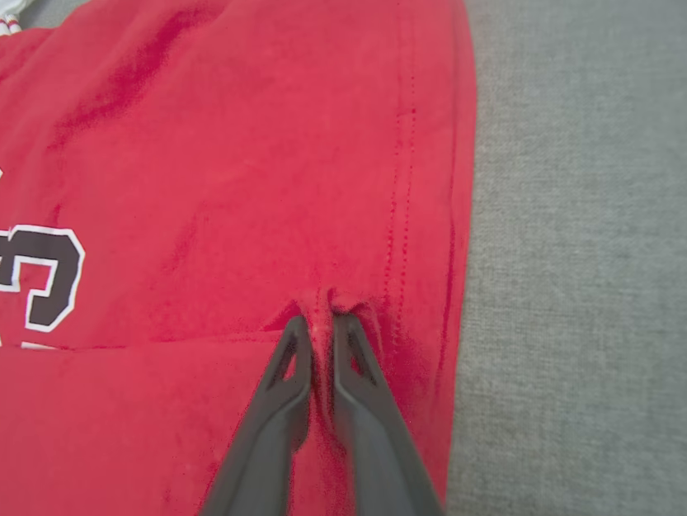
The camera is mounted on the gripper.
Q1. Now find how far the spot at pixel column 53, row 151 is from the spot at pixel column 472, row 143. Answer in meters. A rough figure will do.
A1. 0.18 meters

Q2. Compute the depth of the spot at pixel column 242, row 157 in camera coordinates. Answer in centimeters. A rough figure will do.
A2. 15 centimeters

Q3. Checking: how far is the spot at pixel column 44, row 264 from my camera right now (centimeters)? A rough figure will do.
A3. 16 centimeters

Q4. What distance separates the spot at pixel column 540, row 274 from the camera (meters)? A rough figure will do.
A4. 0.11 meters

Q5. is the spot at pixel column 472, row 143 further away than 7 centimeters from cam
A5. Yes

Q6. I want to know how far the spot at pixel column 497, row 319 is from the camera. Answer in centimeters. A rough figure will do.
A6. 11 centimeters

